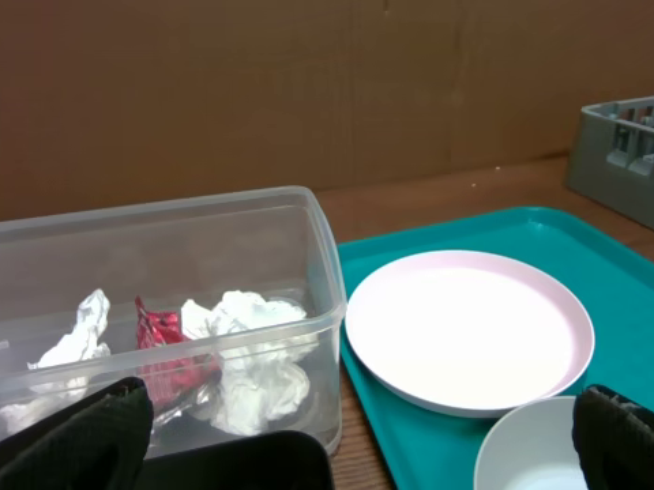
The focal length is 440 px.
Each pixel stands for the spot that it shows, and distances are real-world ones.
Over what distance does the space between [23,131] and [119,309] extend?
0.29 meters

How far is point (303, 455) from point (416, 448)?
0.08 metres

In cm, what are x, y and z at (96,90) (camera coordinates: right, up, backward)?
(-25.9, 17.5, -52.1)

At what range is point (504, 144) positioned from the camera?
2.116 ft

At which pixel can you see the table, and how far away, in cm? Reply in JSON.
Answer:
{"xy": [398, 207], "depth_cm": 56.0}

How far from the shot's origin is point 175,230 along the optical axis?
0.36m

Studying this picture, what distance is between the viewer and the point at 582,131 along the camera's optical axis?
538 millimetres

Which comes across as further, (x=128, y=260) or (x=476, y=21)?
(x=476, y=21)

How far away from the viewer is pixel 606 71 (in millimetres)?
621

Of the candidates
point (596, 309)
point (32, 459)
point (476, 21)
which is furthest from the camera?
point (476, 21)

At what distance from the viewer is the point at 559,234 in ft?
1.52

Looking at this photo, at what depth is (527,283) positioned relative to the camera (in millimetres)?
375

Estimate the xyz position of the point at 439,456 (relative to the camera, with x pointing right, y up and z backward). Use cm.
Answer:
(6.8, -12.7, -25.9)

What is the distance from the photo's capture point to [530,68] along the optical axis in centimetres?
59.7

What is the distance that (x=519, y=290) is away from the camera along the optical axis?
0.38 m

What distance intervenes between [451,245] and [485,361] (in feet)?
0.56

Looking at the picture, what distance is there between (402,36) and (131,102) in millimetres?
335

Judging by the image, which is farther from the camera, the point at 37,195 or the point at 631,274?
the point at 37,195
